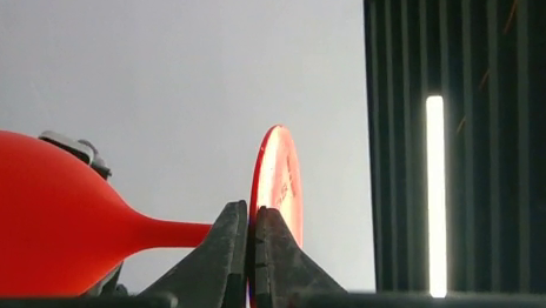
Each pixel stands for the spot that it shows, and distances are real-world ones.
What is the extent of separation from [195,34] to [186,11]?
4.2 centimetres

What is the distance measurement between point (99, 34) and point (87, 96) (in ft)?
0.33

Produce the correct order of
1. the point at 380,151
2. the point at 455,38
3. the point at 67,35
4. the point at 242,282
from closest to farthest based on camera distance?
the point at 242,282
the point at 67,35
the point at 455,38
the point at 380,151

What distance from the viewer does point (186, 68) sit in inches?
33.58

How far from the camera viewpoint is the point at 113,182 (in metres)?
0.82

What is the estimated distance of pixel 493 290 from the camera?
2.25m

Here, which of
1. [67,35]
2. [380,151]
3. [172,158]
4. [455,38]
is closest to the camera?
[67,35]

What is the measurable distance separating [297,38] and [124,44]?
1.012ft

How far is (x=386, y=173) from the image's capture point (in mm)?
2925

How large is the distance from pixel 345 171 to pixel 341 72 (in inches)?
7.41

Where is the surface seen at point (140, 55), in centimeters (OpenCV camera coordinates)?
(-21.7, -16.0, 82.2)

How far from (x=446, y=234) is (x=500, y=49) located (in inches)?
36.08

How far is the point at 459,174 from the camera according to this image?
7.943 feet

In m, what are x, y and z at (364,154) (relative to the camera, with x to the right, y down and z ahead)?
(0.176, 0.001, 0.996)

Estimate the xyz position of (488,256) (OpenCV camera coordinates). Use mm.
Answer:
(949, 453, 2265)

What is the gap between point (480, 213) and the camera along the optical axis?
7.499ft

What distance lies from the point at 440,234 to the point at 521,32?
3.438ft

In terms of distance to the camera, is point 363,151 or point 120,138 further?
point 363,151

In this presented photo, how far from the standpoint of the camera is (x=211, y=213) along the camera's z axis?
0.88 m

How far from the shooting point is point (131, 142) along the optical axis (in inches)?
32.46

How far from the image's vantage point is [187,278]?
0.09 m

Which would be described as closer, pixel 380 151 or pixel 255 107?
pixel 255 107

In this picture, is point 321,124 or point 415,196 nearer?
point 321,124
